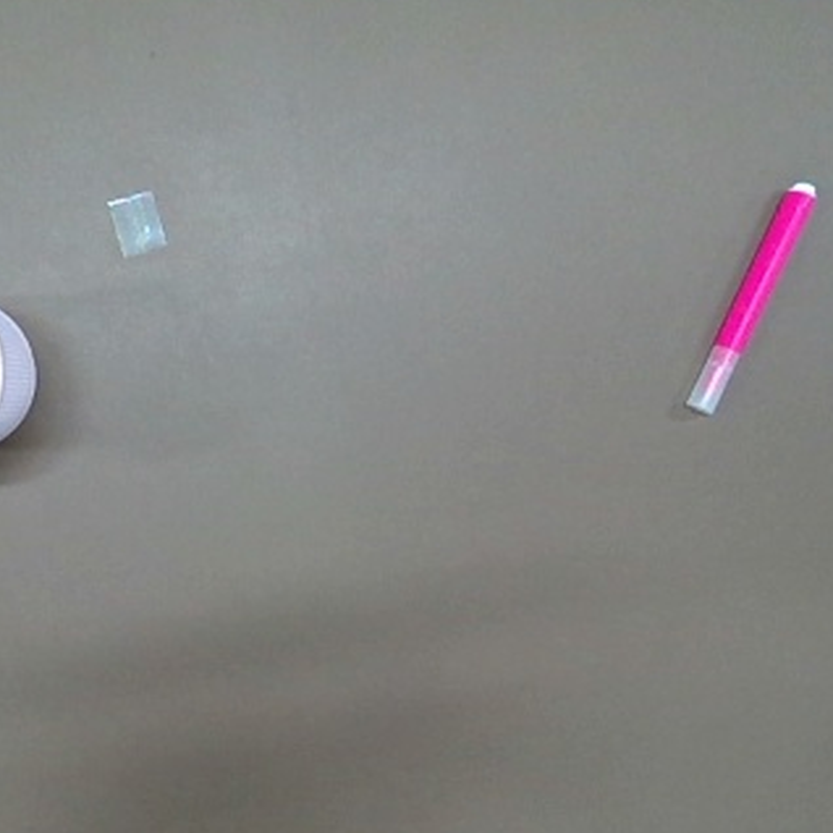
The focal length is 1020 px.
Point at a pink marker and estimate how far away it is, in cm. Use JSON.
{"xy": [792, 216], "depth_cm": 53.7}
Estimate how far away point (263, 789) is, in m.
0.57
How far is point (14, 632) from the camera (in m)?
0.56
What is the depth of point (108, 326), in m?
0.54
